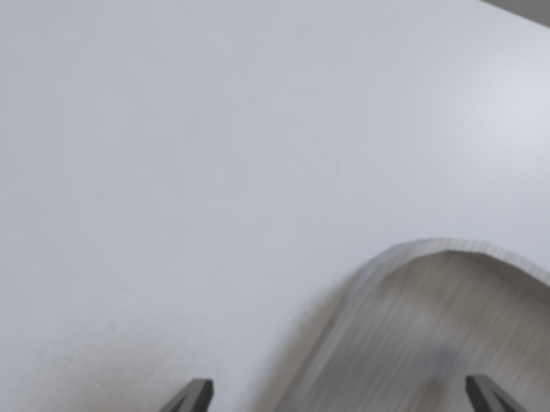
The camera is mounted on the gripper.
Measured in the wrist cam image, point x=166, y=117's vertical distance from the end effector's aim line is eight centimetres up.
Measured at the fingertips, my distance to point x=286, y=330 is three centimetres.
In this image, the depth of point x=166, y=117 is roughly seventeen centimetres.
Compared with the fingertips, point x=166, y=117 sits off to the side by seven centimetres to the left.
Getting the TCP in line with point x=92, y=319 takes ten centimetres to the left and zero centimetres up.
For the fingertips to be even with point x=92, y=319, the arm must advance three centimetres.
